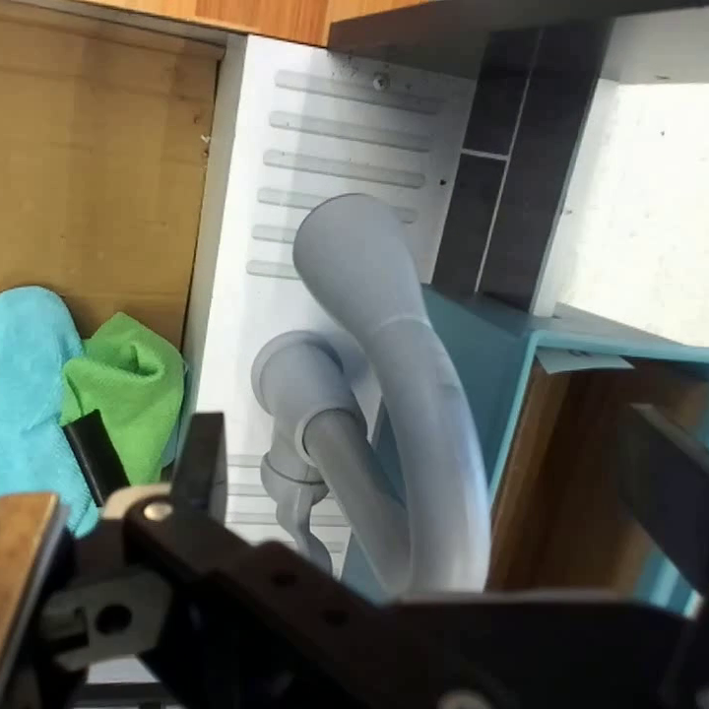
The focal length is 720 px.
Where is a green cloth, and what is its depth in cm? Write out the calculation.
Position in the image: (126, 384)
Opposite edges: (105, 428), (175, 348)
Span in the image = √((175 - 105)² + (428 - 348)²) = 106 px
True span ≈ 5.8 cm
Distance from the camera = focal length · true span / span in the image = 720 · 5.8 / 106 = 39.4 cm
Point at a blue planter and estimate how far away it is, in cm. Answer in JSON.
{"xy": [480, 341], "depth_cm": 25.9}
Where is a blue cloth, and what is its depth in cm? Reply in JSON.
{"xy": [27, 394], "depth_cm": 41.9}
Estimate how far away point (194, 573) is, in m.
0.094
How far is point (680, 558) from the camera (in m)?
0.136
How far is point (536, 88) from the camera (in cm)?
31.3
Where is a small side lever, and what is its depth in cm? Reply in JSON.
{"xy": [292, 487], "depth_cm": 35.1}
